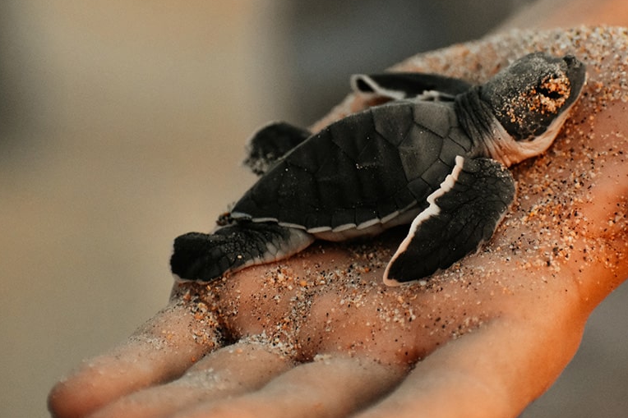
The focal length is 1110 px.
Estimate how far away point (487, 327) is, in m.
0.160
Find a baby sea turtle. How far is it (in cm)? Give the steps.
Location: (391, 170)
Endpoints: (171, 259), (579, 94)
Span in the image = sqrt((579 - 171)^2 + (259 - 94)^2) = 440 px
Physical span ≈ 7.6 cm
Depth = focal length * physical span / span in the image = 1110 * 7.6 / 440 = 19.2 cm
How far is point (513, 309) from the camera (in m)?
0.162
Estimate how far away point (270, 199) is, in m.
0.193
